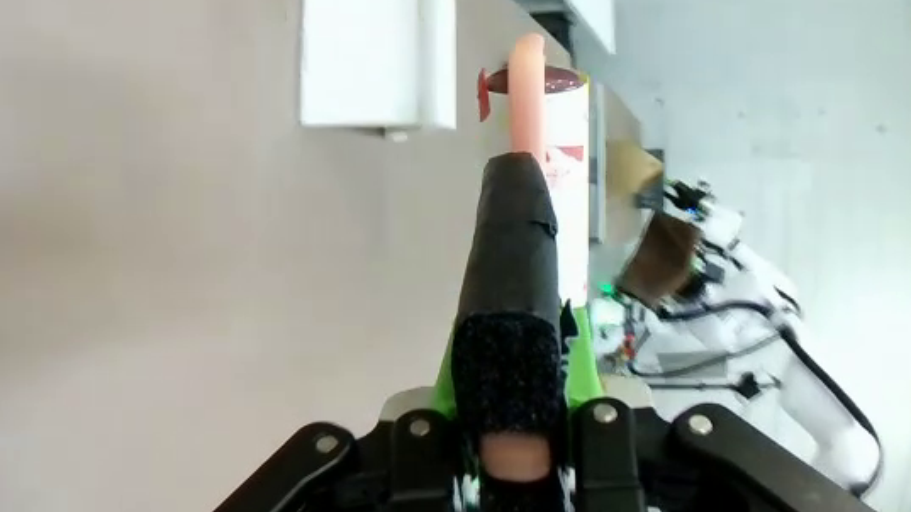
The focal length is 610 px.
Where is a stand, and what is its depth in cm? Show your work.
Position in the image: (377, 60)
Opposite edges: (301, 60), (456, 57)
Span in pixels = √((456 - 301)² + (60 - 57)²) = 155 px
True span ≈ 11.4 cm
Distance from the camera = focal length × true span / span in pixels = 610 × 11.4 / 155 = 44.9 cm
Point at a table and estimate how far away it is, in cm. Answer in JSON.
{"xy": [104, 95], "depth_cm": 26.7}
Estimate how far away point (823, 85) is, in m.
3.588
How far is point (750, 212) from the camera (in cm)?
387.3
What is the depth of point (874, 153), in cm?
341.7
